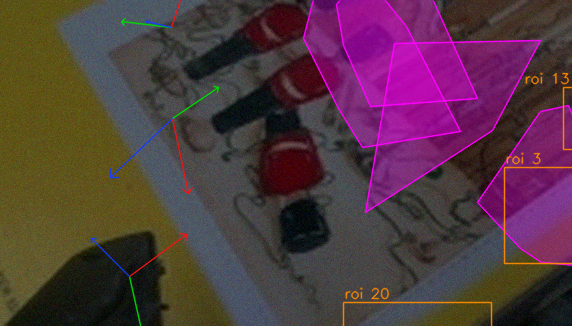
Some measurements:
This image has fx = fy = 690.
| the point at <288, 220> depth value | 4.4 inches |
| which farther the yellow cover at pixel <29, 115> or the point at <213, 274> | the yellow cover at pixel <29, 115> |
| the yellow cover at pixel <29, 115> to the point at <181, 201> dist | 1.6 inches |
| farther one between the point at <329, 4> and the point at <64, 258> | the point at <329, 4> |
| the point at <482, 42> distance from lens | 5.0 inches |
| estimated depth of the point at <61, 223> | 4.8 inches |
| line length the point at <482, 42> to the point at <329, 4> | 1.3 inches |
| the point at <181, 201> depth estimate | 4.7 inches |
